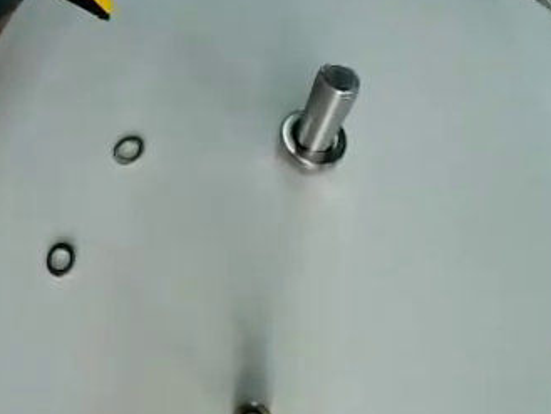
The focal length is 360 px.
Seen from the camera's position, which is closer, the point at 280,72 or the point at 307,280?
the point at 307,280

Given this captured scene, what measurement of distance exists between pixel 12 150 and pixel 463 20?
408 millimetres

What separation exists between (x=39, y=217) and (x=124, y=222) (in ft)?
0.181

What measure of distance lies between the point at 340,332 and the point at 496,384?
0.117m

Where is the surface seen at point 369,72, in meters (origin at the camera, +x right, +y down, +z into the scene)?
(0.068, -0.098, 0.238)

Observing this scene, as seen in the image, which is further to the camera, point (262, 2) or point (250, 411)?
point (262, 2)

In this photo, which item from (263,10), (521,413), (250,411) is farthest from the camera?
(263,10)

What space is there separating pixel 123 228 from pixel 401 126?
0.182m

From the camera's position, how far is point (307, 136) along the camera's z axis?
0.588 feet

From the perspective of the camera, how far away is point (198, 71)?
219 millimetres

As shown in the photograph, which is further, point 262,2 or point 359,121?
point 262,2

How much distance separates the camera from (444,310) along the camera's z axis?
18.4 cm

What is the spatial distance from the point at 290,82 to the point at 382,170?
0.262 feet

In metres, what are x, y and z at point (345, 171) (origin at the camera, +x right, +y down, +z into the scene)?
(0.041, -0.021, 0.204)

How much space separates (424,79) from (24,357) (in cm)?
32.3

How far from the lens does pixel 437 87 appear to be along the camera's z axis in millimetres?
245

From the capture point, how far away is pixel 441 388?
168 millimetres

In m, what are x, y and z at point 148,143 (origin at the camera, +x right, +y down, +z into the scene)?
(-0.072, -0.039, 0.196)

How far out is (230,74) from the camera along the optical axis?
22.0cm

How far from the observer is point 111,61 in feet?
0.713

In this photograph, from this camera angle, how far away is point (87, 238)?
6.77 inches

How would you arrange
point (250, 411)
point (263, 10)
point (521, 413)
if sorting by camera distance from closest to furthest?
1. point (250, 411)
2. point (521, 413)
3. point (263, 10)

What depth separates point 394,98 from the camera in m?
0.232
